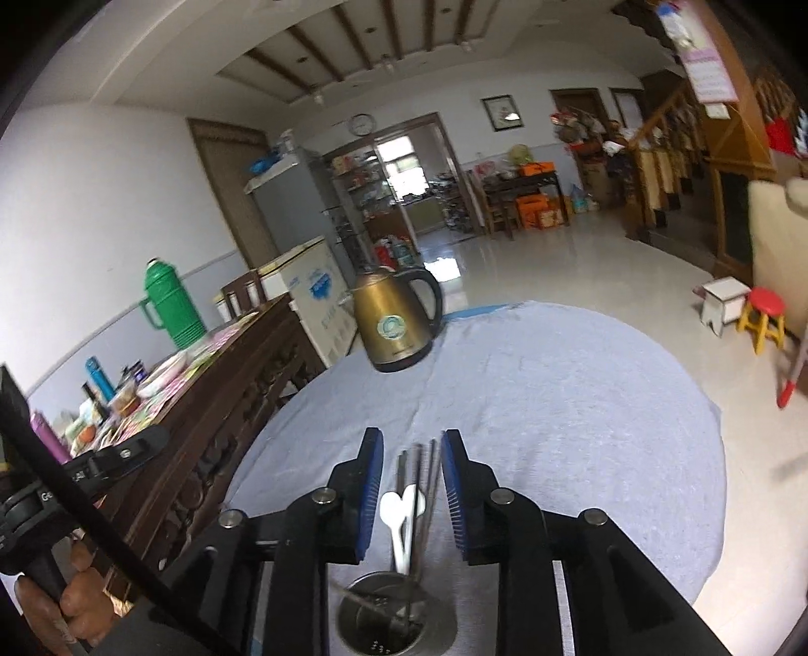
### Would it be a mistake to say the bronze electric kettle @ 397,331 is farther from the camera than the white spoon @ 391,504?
no

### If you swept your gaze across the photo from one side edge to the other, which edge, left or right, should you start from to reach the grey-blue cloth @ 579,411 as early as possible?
right

